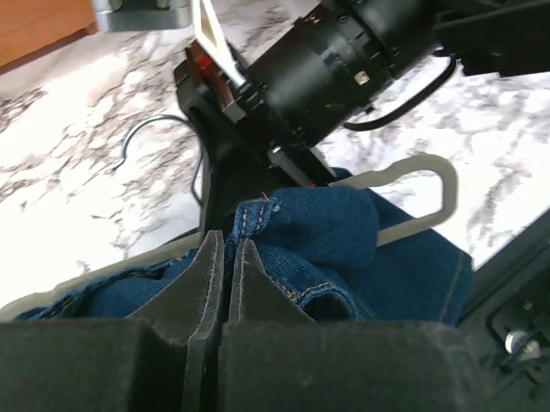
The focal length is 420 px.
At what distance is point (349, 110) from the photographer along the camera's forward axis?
211 millimetres

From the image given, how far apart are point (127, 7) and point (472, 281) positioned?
0.372 m

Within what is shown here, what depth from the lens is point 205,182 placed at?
242 mm

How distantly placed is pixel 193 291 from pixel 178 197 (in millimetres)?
295

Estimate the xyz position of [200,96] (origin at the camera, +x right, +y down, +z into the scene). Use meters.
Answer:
(-0.035, -0.050, 0.188)

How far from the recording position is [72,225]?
1.175 ft

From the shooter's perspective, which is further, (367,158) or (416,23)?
(367,158)

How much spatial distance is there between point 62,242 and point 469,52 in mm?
336

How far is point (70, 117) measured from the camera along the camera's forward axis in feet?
1.256

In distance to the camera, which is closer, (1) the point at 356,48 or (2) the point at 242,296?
(2) the point at 242,296

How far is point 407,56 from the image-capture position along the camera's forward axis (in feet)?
0.660

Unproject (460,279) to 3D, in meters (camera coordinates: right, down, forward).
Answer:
(0.162, 0.064, 0.371)

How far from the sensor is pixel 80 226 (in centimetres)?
35.9

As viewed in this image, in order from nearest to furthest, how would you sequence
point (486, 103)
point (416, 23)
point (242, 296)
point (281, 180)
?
point (242, 296)
point (416, 23)
point (281, 180)
point (486, 103)

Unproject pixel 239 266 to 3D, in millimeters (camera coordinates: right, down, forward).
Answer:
(-10, 16, 112)

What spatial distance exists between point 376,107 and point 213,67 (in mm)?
273

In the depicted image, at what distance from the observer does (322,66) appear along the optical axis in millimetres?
195

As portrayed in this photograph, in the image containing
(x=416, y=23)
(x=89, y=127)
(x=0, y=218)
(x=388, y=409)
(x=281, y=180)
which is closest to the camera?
(x=388, y=409)

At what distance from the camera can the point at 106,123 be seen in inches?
15.22

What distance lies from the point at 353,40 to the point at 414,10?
1.15 inches

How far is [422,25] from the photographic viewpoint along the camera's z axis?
0.192 m

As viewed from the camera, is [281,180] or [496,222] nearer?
[281,180]
